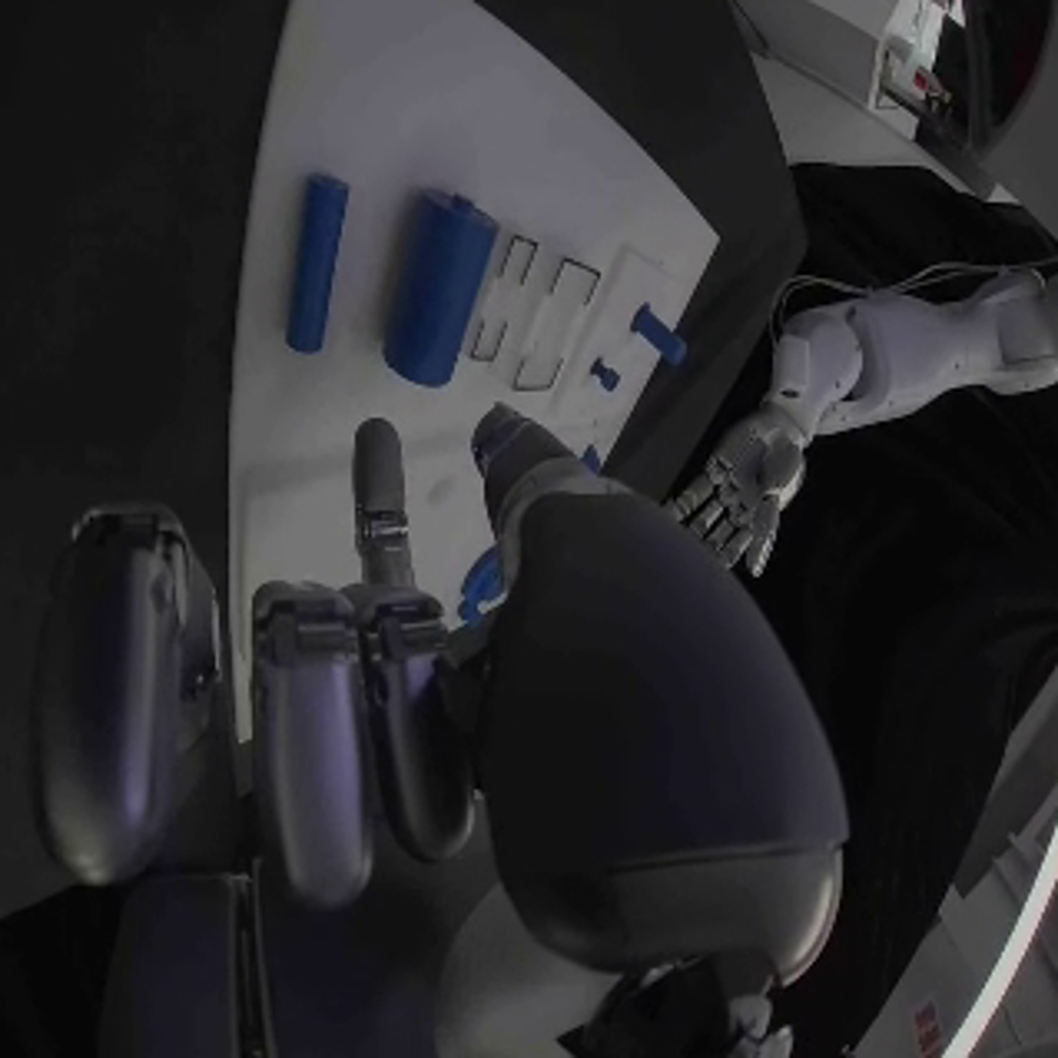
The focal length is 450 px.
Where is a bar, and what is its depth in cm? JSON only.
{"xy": [313, 257], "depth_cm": 13.5}
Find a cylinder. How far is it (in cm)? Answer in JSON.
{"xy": [439, 286], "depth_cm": 16.1}
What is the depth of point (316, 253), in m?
0.134
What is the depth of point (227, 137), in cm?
10.2
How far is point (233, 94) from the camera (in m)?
0.095
